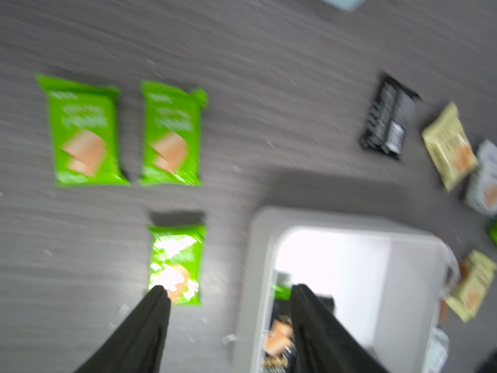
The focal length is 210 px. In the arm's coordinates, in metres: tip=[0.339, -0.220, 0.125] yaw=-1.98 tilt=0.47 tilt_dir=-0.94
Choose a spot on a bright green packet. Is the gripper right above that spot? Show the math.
Bright green packet: pixel (177, 245)
Going straight down, the gripper lands at: (195, 233)
Gap right in the picture ≈ -0.016 m
Gap up in the picture ≈ -0.009 m
Picture right, in the arm's axes = (cos(yaw), sin(yaw)) = (cos(-1.98), sin(-1.98)) = (-0.398, -0.917)
Picture up, in the arm's axes = (-sin(yaw), cos(yaw)) = (0.917, -0.398)
Move = gap right × picture right + gap up × picture up = -0.016 × (-0.398, -0.917) + (-0.009) × (0.917, -0.398) = (-0.002, 0.018) m
Goal = tip + move = (0.339, -0.220) + (-0.002, 0.018) = (0.337, -0.202) m
Length of the move = √((-0.002)² + 0.018²) = 0.018 m
Lined up (within 0.02 m)? 0.018 < 0.02, so yes
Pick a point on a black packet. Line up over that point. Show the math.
Black packet: pixel (393, 108)
Going straight down, the gripper lands at: (195, 233)
Gap right in the picture ≈ 0.222 m
Gap up in the picture ≈ 0.117 m
Picture right, in the arm's axes = (cos(yaw), sin(yaw)) = (cos(-1.98), sin(-1.98)) = (-0.398, -0.917)
Picture up, in the arm's axes = (-sin(yaw), cos(yaw)) = (0.917, -0.398)
Move = gap right × picture right + gap up × picture up = 0.222 × (-0.398, -0.917) + 0.117 × (0.917, -0.398) = (0.019, -0.250) m
Goal = tip + move = (0.339, -0.220) + (0.019, -0.250) = (0.358, -0.470) m
Length of the move = √(0.019² + (-0.250)²) = 0.251 m
Lined up before the move (within 0.02 m)? 0.251 ≥ 0.02, so no
